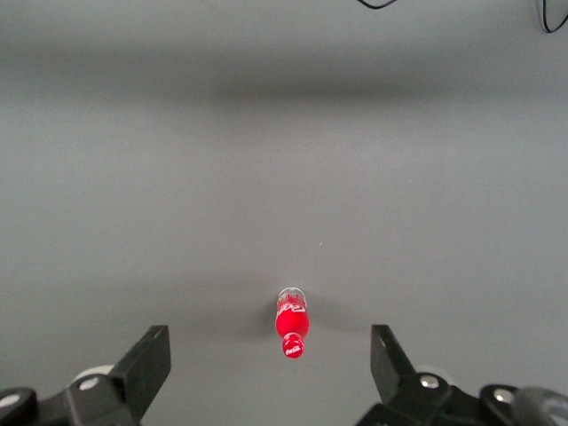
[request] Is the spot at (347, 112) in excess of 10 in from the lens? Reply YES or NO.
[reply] YES
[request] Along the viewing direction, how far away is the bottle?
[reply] 21.3 in
